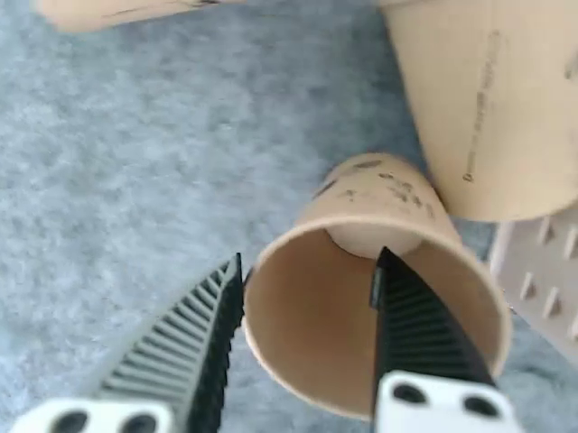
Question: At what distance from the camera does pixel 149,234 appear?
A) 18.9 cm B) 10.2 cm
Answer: A)

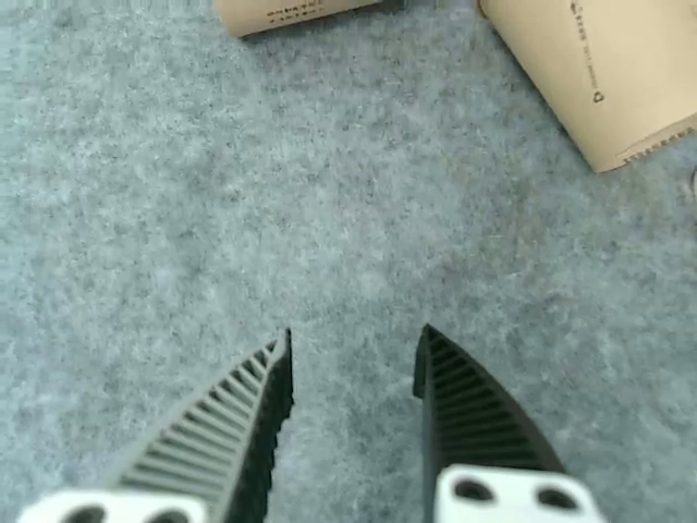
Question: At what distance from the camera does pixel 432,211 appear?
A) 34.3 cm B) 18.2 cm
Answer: B)

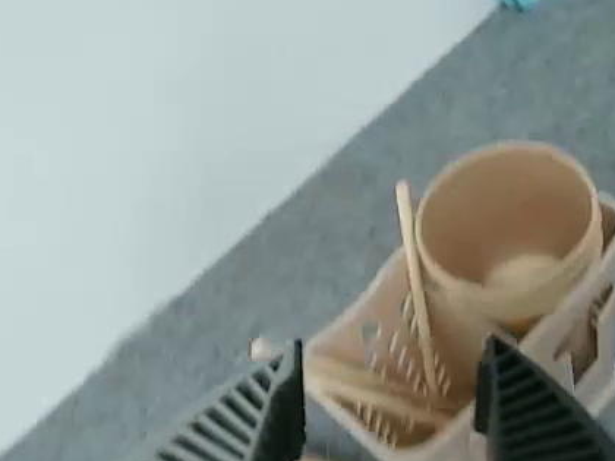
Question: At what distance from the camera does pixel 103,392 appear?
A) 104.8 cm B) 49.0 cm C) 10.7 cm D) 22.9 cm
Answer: B)

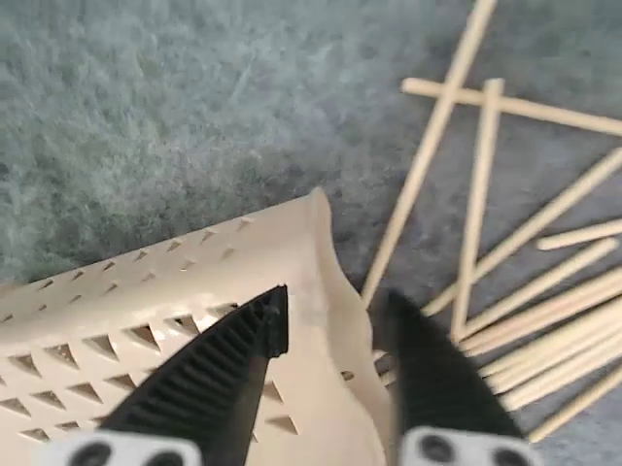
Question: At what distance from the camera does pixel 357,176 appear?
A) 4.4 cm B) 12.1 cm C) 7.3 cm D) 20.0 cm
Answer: D)

